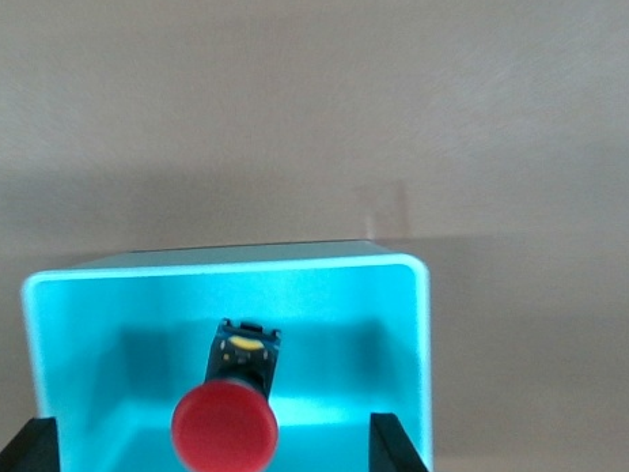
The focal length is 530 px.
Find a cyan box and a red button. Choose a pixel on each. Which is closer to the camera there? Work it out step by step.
Cyan box: pixel (124, 324), depth ≈ 26.1 cm
Red button: pixel (223, 427), depth ≈ 18.1 cm
Compare the depths: 18.1 < 26.1
Closer to the camera: red button
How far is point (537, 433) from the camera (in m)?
0.252
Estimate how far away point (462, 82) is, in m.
0.231
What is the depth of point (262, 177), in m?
0.245
